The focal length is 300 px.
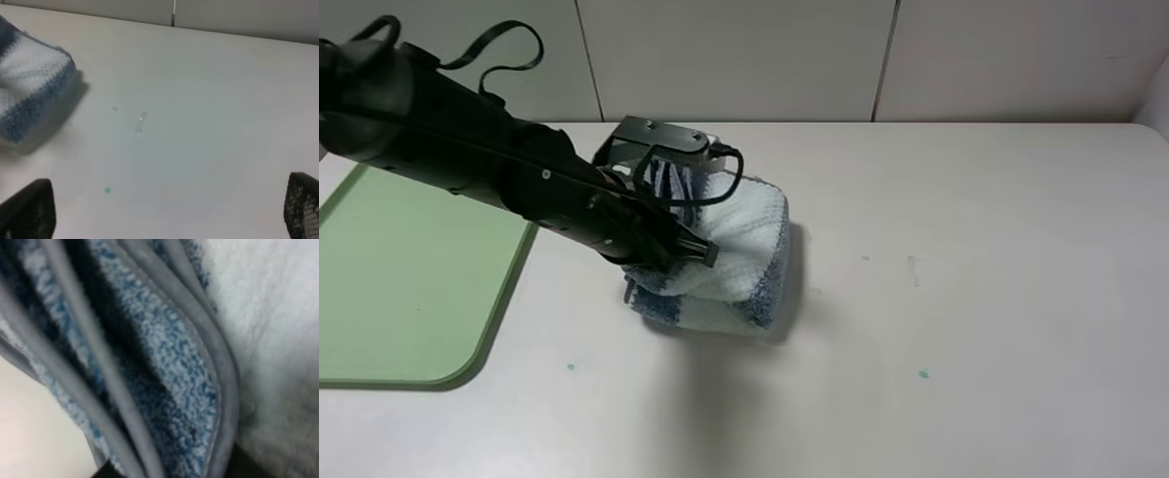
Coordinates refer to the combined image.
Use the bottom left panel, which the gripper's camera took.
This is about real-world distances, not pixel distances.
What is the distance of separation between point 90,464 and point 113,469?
77mm

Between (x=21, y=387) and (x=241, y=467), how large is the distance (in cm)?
11.6

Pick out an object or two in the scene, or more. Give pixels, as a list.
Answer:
- towel (226, 389)

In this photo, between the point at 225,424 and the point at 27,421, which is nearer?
the point at 225,424

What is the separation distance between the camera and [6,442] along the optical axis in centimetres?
14.9

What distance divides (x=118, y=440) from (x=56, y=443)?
7.4 cm

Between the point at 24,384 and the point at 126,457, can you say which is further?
the point at 24,384

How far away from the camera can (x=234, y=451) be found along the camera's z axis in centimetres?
9.0

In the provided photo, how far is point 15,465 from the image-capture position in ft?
0.485

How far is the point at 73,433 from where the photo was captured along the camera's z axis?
6.04 inches

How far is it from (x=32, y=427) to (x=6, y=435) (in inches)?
0.48

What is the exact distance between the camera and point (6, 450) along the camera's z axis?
14.8 cm

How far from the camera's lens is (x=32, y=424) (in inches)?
5.94

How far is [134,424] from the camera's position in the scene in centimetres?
9.3

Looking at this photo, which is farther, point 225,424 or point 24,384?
point 24,384

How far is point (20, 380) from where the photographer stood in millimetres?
153

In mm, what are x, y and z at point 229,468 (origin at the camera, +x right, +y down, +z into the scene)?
(18, 29, 82)

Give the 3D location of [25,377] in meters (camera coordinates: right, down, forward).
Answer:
(-0.069, 0.009, 0.153)
